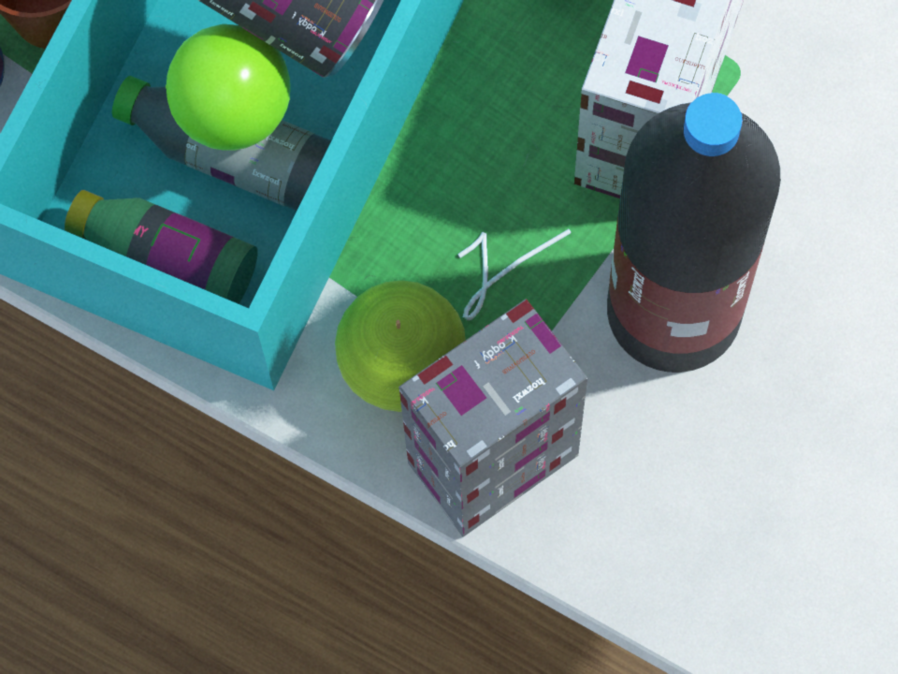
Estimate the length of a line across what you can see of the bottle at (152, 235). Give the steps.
Actual span ≈ 12.5 cm
Edges: (72, 201), (251, 277)
Apparent span = √((251 − 72)² + (277 − 201)²) = 194 px
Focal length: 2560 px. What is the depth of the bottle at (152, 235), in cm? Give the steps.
Depth = focal length × actual span / apparent span = 2560 × 12.5 / 194 = 164.9 cm
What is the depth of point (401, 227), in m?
1.68
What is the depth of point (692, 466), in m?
1.63
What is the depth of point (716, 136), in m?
1.36
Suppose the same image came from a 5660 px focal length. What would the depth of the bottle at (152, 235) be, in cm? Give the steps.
Depth = focal length × actual span / apparent span = 5660 × 12.5 / 194 = 364.7 cm
